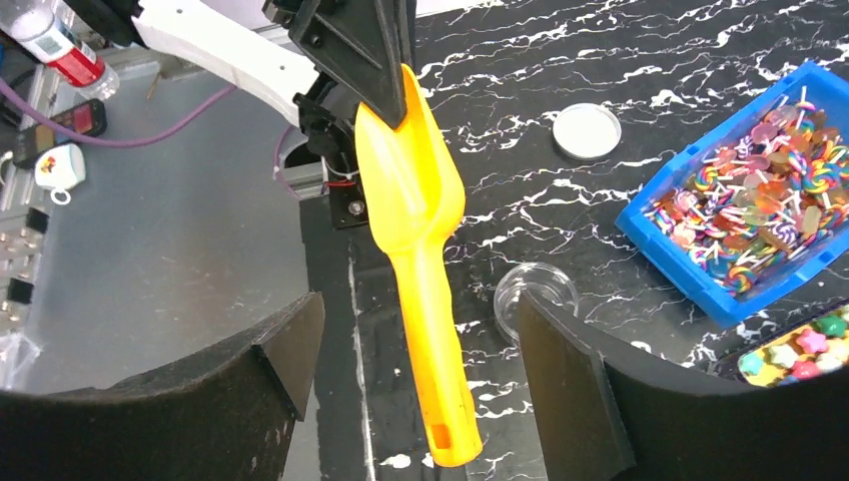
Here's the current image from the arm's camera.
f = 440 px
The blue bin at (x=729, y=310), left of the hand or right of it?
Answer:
right
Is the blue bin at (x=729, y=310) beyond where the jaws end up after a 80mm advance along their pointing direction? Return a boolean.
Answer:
True
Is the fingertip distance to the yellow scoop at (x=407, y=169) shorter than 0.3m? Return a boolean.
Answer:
True
